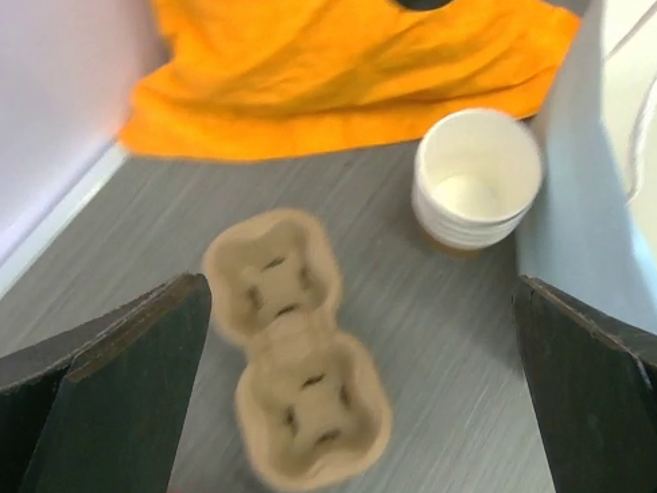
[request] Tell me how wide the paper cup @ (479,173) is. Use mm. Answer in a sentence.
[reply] Side to side, the width of the paper cup @ (479,173) is about 88 millimetres.
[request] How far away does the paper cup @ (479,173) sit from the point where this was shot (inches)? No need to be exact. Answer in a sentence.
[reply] The camera is separated from the paper cup @ (479,173) by 15 inches.
